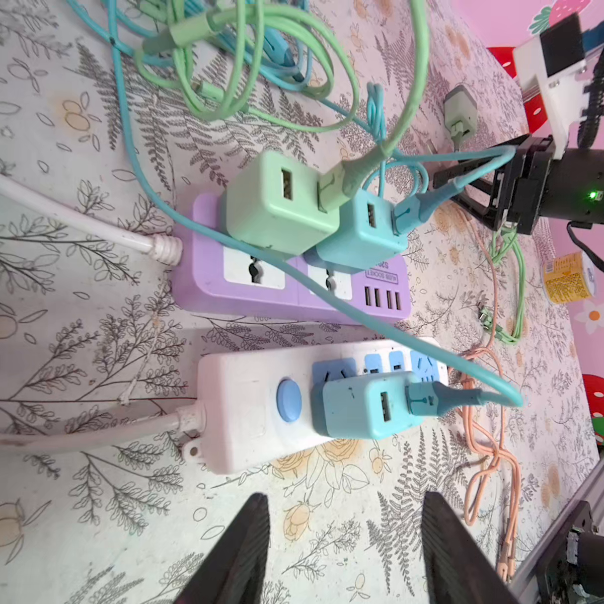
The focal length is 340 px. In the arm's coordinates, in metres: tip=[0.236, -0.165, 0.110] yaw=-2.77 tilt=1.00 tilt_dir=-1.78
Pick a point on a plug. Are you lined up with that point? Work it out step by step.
Plug: pixel (276, 219)
Where the gripper would land if lowered vertically: (207, 478)
Error right in the picture ≈ -0.011 m (measured in the arm's xy plane; from this camera angle, the point appears right of the landing spot)
Error up in the picture ≈ 0.098 m
Picture right, in the arm's axes = (cos(yaw), sin(yaw)) = (cos(-2.77), sin(-2.77)) = (-0.932, -0.363)
Picture up, in the arm's axes = (-sin(yaw), cos(yaw)) = (0.363, -0.932)
Move = error right * picture right + error up * picture up = -0.011 * (-0.932, -0.363) + 0.098 * (0.363, -0.932) = (0.046, -0.087) m
New position = tip + move = (0.236, -0.165) + (0.046, -0.087) = (0.282, -0.252) m
Distance to move = sqrt(0.046^2 + (-0.087)^2) = 0.098 m
Lined up (within 0.02 m)? 0.098 >= 0.02, so no
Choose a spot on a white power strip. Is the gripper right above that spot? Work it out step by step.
White power strip: pixel (246, 433)
Where the gripper would land if lowered vertically: (207, 478)
Error right in the picture ≈ 0.004 m
Error up in the picture ≈ 0.021 m
Picture right, in the arm's axes = (cos(yaw), sin(yaw)) = (cos(-2.77), sin(-2.77)) = (-0.932, -0.363)
Picture up, in the arm's axes = (-sin(yaw), cos(yaw)) = (0.363, -0.932)
Move = error right * picture right + error up * picture up = 0.004 * (-0.932, -0.363) + 0.021 * (0.363, -0.932) = (0.004, -0.021) m
New position = tip + move = (0.236, -0.165) + (0.004, -0.021) = (0.240, -0.186) m
Distance to move = sqrt(0.004^2 + (-0.021)^2) = 0.021 m
Lined up (within 0.02 m)? 0.021 >= 0.02, so no
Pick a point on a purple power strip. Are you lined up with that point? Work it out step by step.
Purple power strip: pixel (202, 290)
Where the gripper would land if lowered vertically: (207, 478)
Error right in the picture ≈ -0.023 m
Error up in the picture ≈ 0.078 m
Picture right, in the arm's axes = (cos(yaw), sin(yaw)) = (cos(-2.77), sin(-2.77)) = (-0.932, -0.363)
Picture up, in the arm's axes = (-sin(yaw), cos(yaw)) = (0.363, -0.932)
Move = error right * picture right + error up * picture up = -0.023 * (-0.932, -0.363) + 0.078 * (0.363, -0.932) = (0.050, -0.064) m
New position = tip + move = (0.236, -0.165) + (0.050, -0.064) = (0.286, -0.229) m
Distance to move = sqrt(0.050^2 + (-0.064)^2) = 0.081 m
Lined up (within 0.02 m)? 0.081 >= 0.02, so no
